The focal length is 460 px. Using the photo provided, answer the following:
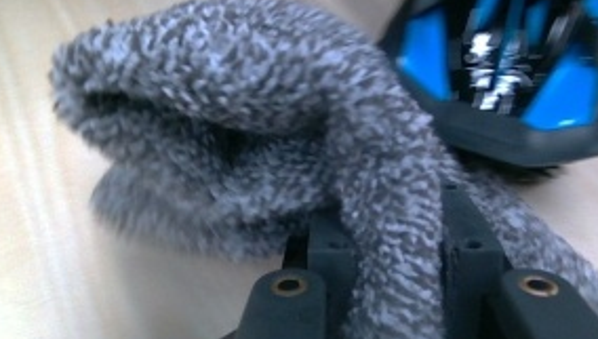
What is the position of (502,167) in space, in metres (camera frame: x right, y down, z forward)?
(0.059, -0.001, 0.128)

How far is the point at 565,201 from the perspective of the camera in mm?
131

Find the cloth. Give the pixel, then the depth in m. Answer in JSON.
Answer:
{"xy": [215, 91], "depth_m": 0.086}

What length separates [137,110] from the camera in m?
0.095

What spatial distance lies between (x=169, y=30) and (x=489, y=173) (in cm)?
8.6

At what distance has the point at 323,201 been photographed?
0.305 feet

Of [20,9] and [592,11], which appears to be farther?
[20,9]

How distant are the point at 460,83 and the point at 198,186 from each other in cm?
8.0

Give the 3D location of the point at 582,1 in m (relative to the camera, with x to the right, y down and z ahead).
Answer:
(0.082, -0.049, 0.125)

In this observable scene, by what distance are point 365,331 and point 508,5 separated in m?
0.111

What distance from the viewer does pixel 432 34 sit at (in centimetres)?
13.3

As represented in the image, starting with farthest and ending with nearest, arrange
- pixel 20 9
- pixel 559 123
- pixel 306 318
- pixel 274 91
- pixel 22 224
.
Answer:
pixel 20 9 → pixel 22 224 → pixel 559 123 → pixel 274 91 → pixel 306 318

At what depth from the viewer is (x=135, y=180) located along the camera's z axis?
116 millimetres

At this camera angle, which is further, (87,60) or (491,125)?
(491,125)

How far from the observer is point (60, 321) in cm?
12.7

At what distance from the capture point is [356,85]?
3.21 inches

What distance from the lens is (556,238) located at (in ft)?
0.359

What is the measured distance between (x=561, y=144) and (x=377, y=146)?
5.9cm
